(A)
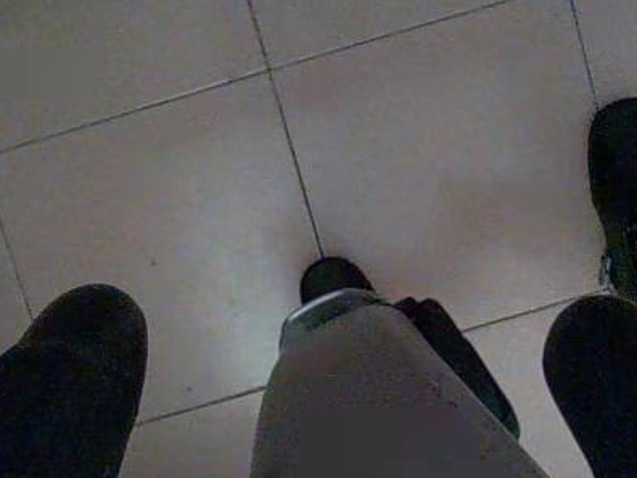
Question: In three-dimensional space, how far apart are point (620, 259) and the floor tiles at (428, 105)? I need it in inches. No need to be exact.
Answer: 9 inches.

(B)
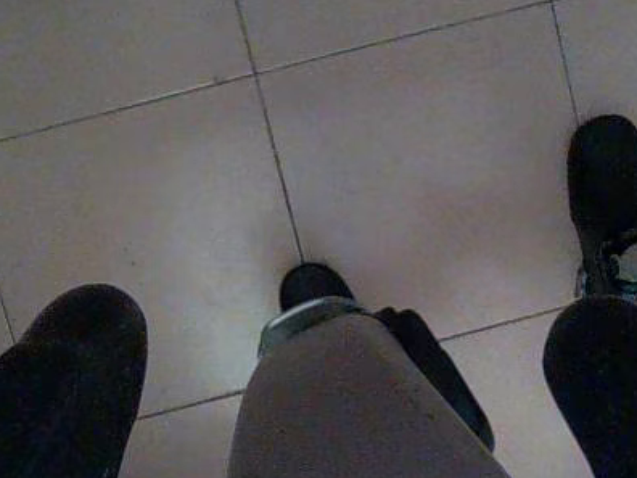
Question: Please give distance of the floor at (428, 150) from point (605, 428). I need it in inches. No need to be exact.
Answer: 22 inches.

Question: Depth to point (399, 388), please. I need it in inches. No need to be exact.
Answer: 7 inches.

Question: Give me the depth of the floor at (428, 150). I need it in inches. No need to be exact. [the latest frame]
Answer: 24 inches.

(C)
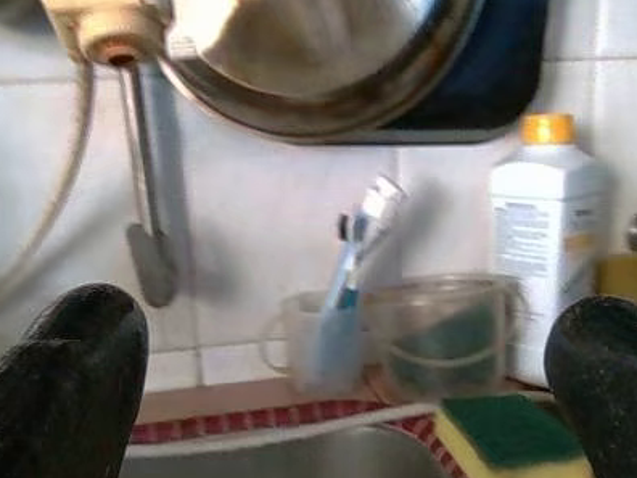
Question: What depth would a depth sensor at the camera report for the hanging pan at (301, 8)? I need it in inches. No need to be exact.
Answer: 19 inches.

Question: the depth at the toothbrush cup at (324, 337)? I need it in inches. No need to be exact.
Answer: 21 inches.

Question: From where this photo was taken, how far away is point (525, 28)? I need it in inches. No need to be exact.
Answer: 21 inches.

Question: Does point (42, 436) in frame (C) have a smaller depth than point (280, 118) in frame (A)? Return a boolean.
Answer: True

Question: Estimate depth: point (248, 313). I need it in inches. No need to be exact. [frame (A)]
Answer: 25 inches.

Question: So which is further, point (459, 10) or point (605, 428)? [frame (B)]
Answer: Point (459, 10).

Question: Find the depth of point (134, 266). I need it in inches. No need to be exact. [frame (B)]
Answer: 24 inches.

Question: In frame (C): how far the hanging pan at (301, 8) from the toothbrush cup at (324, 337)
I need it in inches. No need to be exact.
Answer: 10 inches.

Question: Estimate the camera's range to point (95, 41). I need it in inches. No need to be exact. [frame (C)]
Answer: 13 inches.

